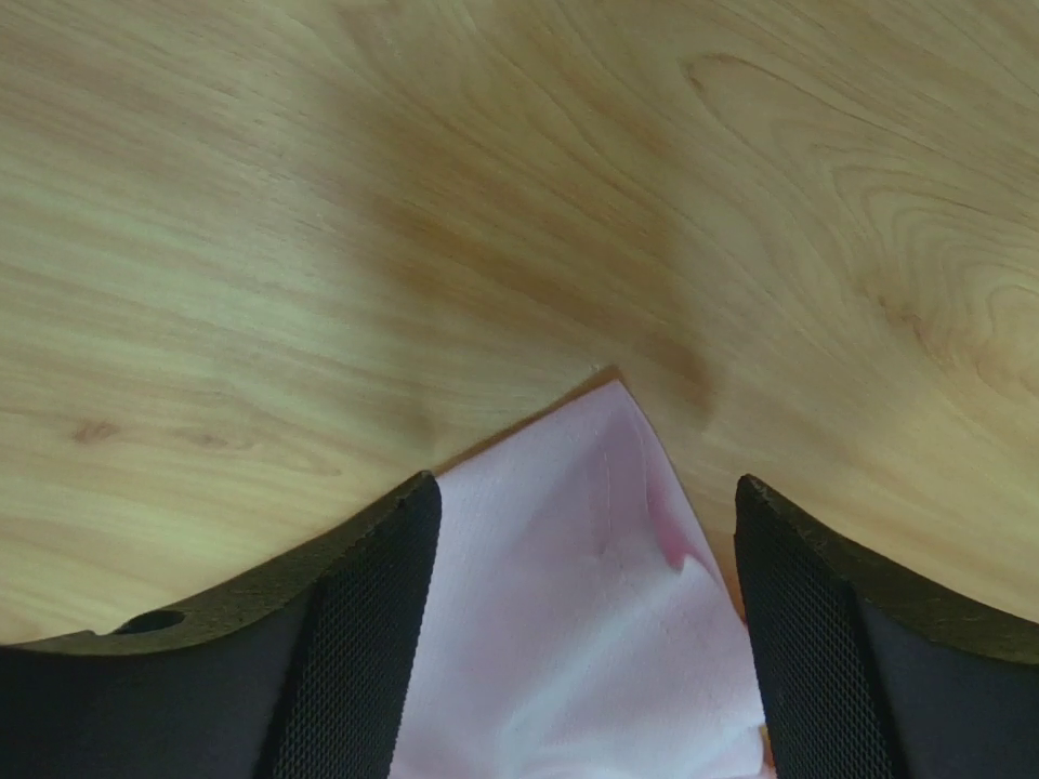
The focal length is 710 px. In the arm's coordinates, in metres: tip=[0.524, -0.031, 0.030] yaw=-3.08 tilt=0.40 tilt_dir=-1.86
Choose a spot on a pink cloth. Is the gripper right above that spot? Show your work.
Pink cloth: at (587, 683)
Where the gripper would land: (578, 451)
Offset right in the image ≈ 0.003 m
Offset up in the image ≈ -0.084 m
Image right, in the arm's axes = (cos(yaw), sin(yaw)) = (cos(-3.08), sin(-3.08)) = (-0.998, -0.062)
Image up, in the arm's axes = (-sin(yaw), cos(yaw)) = (0.062, -0.998)
Move = offset right × image right + offset up × image up = 0.003 × (-0.998, -0.062) + (-0.084) × (0.062, -0.998) = (-0.008, 0.084) m
Goal = tip + move = (0.524, -0.031) + (-0.008, 0.084) = (0.516, 0.053) m
Length of the move = √((-0.008)² + 0.084²) = 0.084 m
Lined up (within 0.02 m)? 0.084 ≥ 0.02, so no
